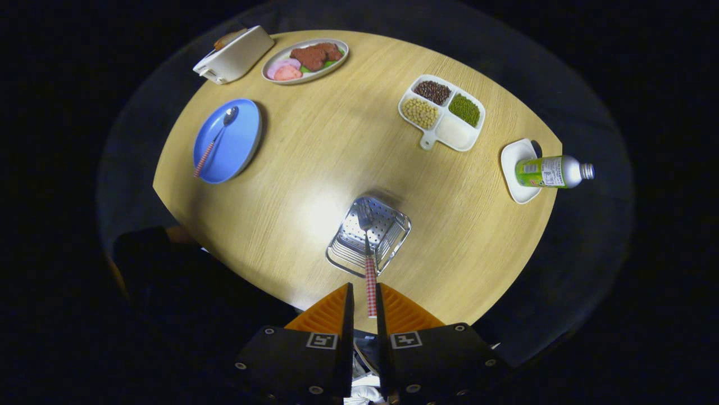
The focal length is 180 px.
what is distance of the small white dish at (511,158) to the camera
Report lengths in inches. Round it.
10

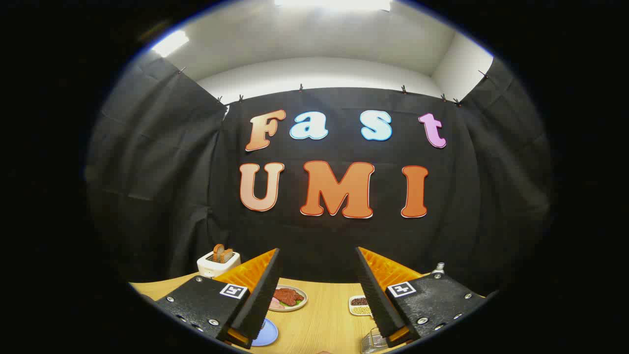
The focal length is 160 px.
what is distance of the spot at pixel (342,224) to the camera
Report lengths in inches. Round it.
31

